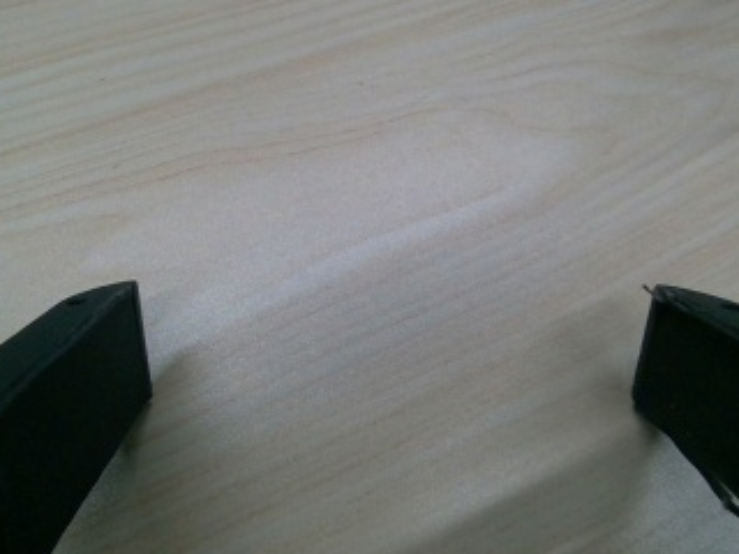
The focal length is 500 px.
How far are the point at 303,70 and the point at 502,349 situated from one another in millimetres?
93

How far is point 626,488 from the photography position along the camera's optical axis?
100 mm

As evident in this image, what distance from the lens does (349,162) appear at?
128 mm

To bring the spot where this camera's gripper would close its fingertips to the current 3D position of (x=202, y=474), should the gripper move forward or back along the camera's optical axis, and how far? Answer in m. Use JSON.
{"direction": "back", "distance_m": 0.018}

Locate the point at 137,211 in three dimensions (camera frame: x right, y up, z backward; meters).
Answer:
(-0.056, 0.016, -0.119)

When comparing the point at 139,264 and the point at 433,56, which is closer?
the point at 139,264

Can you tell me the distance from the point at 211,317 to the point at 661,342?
0.284ft

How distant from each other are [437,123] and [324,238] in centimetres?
4.6

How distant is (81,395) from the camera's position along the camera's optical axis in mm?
69

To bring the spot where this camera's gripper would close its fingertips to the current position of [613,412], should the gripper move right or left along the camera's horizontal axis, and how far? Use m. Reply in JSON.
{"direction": "right", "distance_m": 0.046}

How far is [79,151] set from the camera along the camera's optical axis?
12.6cm

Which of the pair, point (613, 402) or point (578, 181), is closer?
point (613, 402)

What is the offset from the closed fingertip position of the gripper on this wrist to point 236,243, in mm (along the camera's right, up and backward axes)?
(-36, 15, -3)

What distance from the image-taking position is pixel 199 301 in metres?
0.110

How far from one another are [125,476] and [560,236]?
10.8 cm

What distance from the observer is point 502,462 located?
0.101 meters

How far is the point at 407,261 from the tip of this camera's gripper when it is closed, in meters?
0.012

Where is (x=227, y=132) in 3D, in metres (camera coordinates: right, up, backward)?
(-0.037, 0.038, -0.130)

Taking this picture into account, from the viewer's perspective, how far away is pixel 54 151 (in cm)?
12.6

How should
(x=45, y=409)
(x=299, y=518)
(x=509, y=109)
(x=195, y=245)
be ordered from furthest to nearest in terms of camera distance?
1. (x=509, y=109)
2. (x=195, y=245)
3. (x=299, y=518)
4. (x=45, y=409)

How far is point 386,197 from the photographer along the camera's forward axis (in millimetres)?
124

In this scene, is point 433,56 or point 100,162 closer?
point 100,162

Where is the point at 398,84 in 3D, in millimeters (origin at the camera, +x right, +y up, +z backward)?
(8, 54, -140)

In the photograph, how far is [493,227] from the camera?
0.397ft

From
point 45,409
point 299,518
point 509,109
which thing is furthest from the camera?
point 509,109

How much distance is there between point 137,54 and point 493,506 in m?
0.148

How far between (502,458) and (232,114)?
4.21 inches
